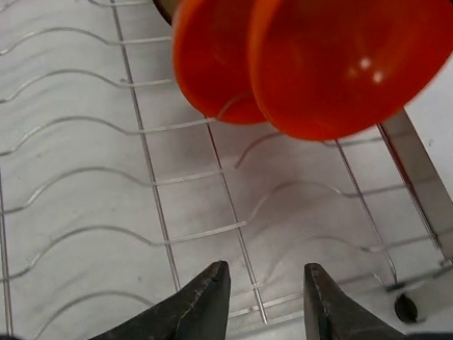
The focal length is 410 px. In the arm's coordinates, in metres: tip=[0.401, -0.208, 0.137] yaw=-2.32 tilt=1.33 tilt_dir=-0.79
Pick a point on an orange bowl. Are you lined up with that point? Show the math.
Orange bowl: at (346, 46)
Spot straight below the gripper: (240, 335)
Offset right in the image ≈ 0.042 m
Offset up in the image ≈ 0.131 m
Image right, in the arm's axes = (cos(yaw), sin(yaw)) = (cos(-2.32), sin(-2.32)) = (-0.681, -0.732)
Image up, in the arm's axes = (-sin(yaw), cos(yaw)) = (0.732, -0.681)
Move = offset right × image right + offset up × image up = 0.042 × (-0.681, -0.732) + 0.131 × (0.732, -0.681) = (0.067, -0.120) m
Goal = tip + move = (0.401, -0.208) + (0.067, -0.120) = (0.468, -0.328) m
Distance to move = √(0.067² + (-0.120)²) = 0.137 m
Lined up (within 0.02 m)? 0.137 ≥ 0.02, so no
